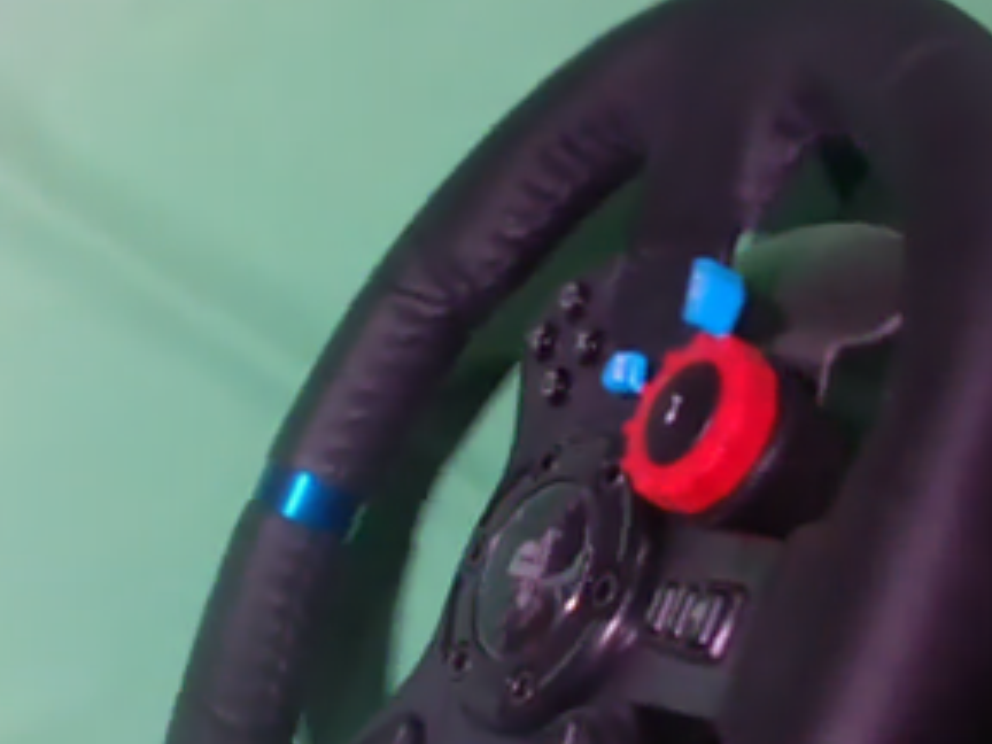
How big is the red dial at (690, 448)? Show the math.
Physical size ≈ 3.5 cm
Endpoints: (658, 506), (747, 346)
Apparent size = √((747 − 658)² + (506 − 346)²) = 183 px
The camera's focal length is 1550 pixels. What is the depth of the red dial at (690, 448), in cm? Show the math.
Distance = focal length × physical size ÷ apparent size = 1550 × 3.5 ÷ 183 = 29.6 cm
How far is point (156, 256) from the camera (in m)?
0.499
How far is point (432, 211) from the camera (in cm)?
41.5
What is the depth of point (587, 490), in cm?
33.1
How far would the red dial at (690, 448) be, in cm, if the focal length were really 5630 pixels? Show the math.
Distance = focal length × physical size ÷ apparent size = 5630 × 3.5 ÷ 183 = 107.7 cm
